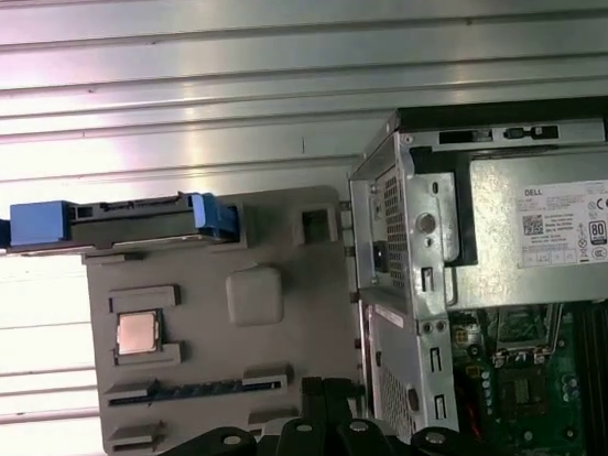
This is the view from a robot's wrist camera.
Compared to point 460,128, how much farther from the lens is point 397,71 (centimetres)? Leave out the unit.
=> 17.3
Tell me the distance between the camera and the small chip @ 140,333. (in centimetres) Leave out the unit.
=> 35.2
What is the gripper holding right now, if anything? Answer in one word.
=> Nothing
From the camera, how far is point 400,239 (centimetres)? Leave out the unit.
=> 23.2
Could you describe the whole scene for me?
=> An opened Dell desktop computer sits on the right, with its metal casing and part of a green circuit board showing. To its left, a grey fixture with shaped slots holds several computer parts, including a square metal-topped chip. Everything rests on a ridged metallic surface, and the dark gripper reaches in from the bottom.
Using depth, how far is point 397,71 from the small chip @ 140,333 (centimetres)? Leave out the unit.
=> 31.4
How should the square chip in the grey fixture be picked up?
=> Gently, by its edges
